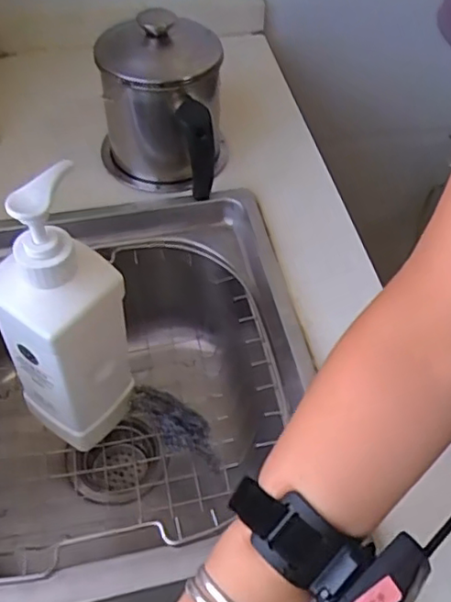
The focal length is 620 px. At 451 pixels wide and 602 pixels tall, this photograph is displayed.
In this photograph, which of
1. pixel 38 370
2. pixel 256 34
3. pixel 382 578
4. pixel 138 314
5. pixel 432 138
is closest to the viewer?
pixel 382 578

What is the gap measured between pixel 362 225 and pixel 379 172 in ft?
0.355

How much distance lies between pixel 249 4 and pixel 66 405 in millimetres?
629

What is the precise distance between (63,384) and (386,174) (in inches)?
34.82

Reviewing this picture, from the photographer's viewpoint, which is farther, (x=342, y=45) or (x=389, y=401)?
(x=342, y=45)

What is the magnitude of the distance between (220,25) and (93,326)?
0.529m

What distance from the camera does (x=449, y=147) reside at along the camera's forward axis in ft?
3.969

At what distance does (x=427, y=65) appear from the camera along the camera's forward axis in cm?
117.1

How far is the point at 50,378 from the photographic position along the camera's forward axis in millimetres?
497

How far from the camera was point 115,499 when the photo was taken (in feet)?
2.090

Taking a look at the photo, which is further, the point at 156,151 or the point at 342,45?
the point at 342,45

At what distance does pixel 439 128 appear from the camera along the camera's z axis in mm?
1211

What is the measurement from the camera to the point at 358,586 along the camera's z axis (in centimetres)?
31.5

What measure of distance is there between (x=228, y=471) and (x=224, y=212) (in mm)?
262

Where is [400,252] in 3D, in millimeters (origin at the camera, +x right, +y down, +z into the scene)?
(372, -103, 1305)

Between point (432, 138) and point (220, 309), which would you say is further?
point (432, 138)

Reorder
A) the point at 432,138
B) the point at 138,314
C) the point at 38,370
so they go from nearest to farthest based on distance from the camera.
the point at 38,370 → the point at 138,314 → the point at 432,138

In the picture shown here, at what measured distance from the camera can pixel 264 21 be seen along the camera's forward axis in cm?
89.4

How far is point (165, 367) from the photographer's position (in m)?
0.659

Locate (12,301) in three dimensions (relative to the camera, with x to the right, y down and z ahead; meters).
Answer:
(-0.152, 0.000, 0.443)

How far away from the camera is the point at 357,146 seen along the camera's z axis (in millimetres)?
1114

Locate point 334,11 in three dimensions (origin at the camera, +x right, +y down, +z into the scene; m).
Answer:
(0.177, -0.471, 0.996)

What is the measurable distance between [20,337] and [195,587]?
0.772 feet
